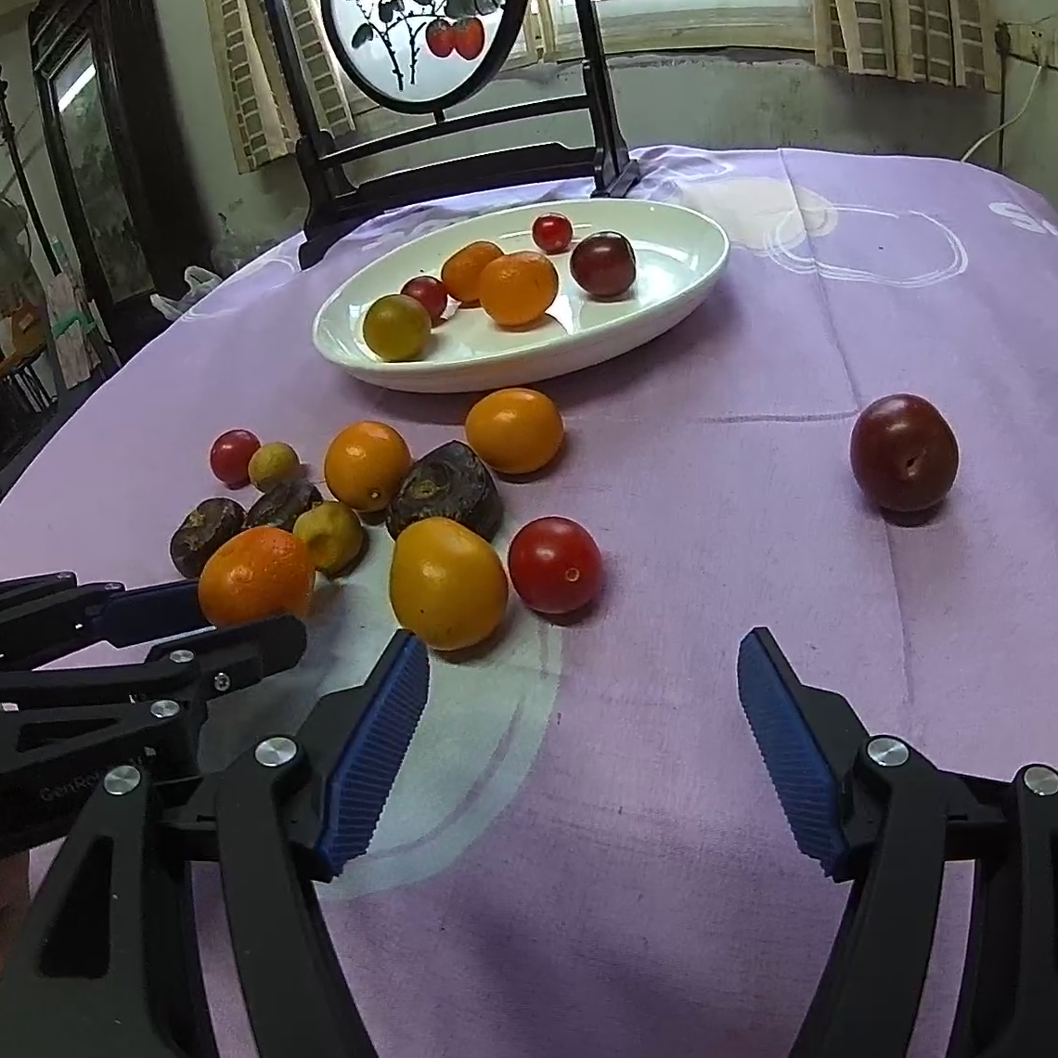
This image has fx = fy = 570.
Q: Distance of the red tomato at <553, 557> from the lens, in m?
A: 0.168 m.
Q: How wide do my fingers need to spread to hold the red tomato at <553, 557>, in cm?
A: 2.8 cm.
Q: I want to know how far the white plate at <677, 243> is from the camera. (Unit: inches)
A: 13.8 in.
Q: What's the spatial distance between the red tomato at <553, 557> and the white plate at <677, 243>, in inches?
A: 10.6 in.
